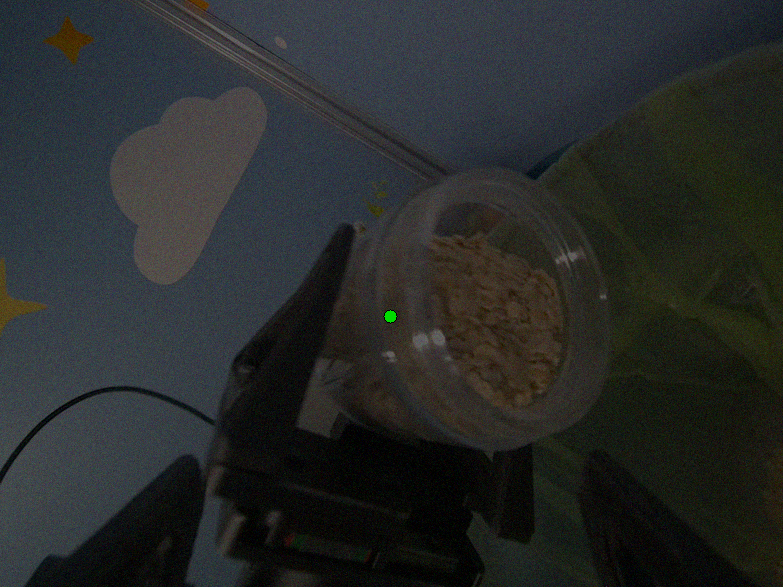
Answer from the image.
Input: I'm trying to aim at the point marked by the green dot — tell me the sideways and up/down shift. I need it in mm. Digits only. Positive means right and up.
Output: +2, +27
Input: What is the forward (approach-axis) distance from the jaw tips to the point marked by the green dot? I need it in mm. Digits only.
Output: 27
